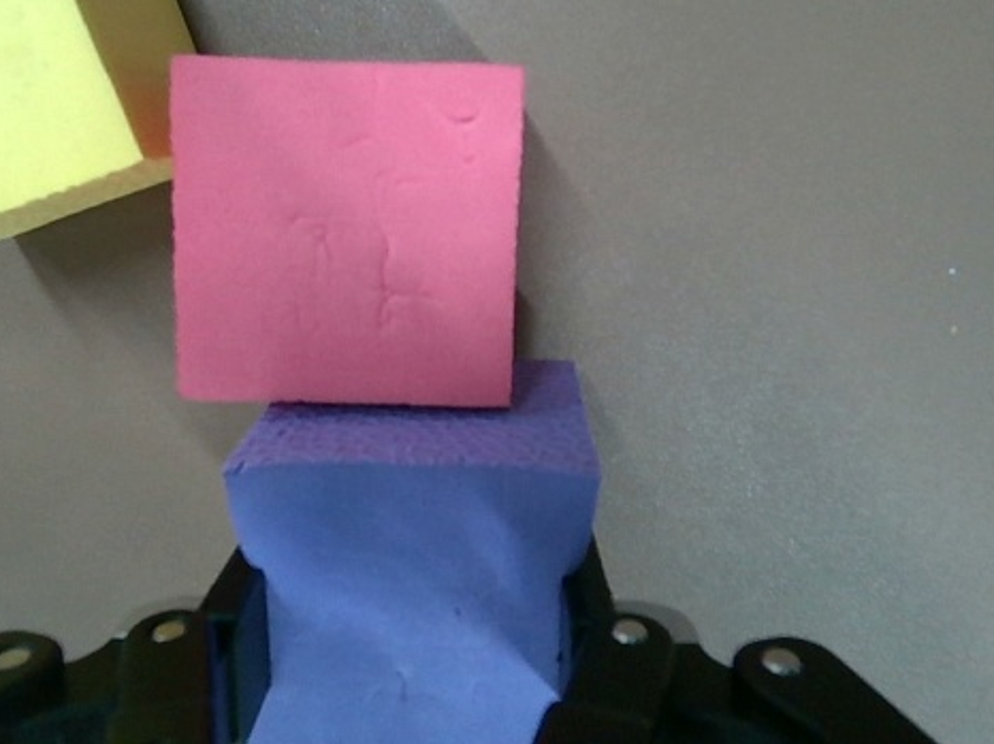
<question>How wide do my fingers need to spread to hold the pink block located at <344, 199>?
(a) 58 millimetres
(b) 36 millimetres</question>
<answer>(a) 58 millimetres</answer>
